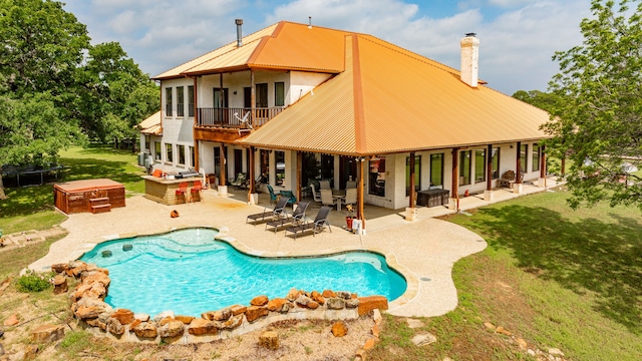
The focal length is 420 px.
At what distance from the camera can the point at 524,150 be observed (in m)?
27.7

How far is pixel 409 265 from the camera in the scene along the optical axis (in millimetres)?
12508

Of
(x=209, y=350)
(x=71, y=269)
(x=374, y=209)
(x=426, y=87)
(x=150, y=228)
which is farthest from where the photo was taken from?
(x=426, y=87)

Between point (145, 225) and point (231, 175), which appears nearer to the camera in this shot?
point (145, 225)

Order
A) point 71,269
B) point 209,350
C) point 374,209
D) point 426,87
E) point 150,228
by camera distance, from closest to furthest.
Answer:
point 209,350
point 71,269
point 150,228
point 374,209
point 426,87

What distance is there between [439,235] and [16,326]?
1287cm

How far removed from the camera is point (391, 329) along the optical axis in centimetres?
874

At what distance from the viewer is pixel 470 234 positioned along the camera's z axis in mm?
15953

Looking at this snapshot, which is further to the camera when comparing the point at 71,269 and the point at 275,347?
the point at 71,269

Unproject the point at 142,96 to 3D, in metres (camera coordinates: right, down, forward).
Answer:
(-13.95, -6.56, 32.94)

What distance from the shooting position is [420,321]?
9.06 meters

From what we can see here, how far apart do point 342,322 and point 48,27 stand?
23911mm

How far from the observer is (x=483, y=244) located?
582 inches

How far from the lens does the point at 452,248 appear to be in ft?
46.7

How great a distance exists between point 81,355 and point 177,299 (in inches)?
126

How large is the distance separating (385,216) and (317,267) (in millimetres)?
6269

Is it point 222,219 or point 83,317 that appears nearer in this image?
point 83,317

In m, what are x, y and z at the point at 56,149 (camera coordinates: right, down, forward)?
(-11.66, -1.35, 18.55)

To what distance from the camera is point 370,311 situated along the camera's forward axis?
9.32 metres

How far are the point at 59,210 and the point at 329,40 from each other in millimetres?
17541

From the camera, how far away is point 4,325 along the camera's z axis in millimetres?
8711

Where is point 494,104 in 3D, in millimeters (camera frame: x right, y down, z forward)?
(10934, -4786, 26562)

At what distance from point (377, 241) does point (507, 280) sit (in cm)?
452
